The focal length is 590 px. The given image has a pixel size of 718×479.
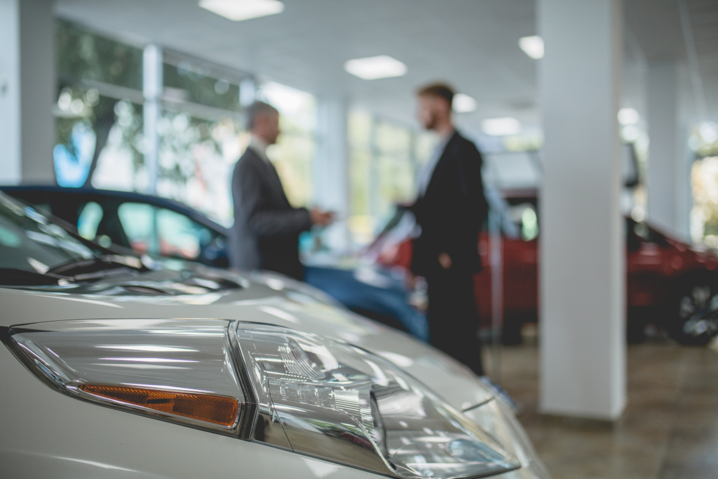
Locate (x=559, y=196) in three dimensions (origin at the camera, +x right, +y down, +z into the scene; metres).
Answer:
(1.11, -0.24, 3.28)

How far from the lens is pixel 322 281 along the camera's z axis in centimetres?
335

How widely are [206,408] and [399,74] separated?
31.2ft

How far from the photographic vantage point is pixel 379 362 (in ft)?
4.17

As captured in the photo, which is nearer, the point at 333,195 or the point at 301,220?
the point at 301,220

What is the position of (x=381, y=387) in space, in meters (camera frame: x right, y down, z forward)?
(0.04, 0.29, 1.17)

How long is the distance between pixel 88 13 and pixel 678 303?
23.6 ft

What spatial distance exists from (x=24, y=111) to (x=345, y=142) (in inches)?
276

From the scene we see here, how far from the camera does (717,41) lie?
7773mm

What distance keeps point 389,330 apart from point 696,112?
14.1 metres

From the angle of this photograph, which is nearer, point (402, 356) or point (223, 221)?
point (402, 356)

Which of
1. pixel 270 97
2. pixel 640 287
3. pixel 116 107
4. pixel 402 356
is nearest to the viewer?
pixel 402 356

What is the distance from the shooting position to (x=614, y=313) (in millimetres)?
3221

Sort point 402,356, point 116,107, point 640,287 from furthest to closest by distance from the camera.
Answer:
point 116,107 → point 640,287 → point 402,356

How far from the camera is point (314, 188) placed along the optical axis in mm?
12469

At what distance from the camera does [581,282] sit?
3238 mm

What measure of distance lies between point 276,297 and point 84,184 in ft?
23.0

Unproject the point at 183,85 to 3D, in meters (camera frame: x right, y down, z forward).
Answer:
(-2.67, -2.35, 8.98)

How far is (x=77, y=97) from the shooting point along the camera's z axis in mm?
7527

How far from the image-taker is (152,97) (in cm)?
855

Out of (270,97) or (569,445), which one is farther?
(270,97)

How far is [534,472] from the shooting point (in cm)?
123

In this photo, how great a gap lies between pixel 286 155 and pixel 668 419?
30.1 feet
